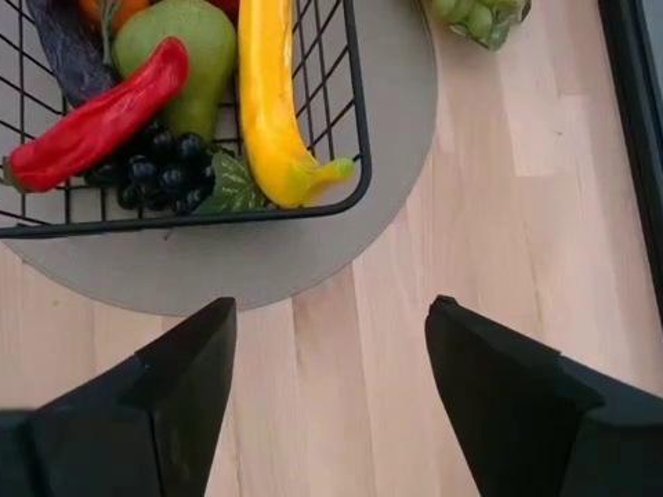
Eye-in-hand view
- If this image loads line by line from the bottom up, which of the pear at 188,20 or the red pepper at 97,129 appears on screen first?
Options: the pear | the red pepper
- the red pepper
- Right or left: which direction should I push the pear at 188,20 to close its gap with the photo's centre line?
Options: right | left
- right
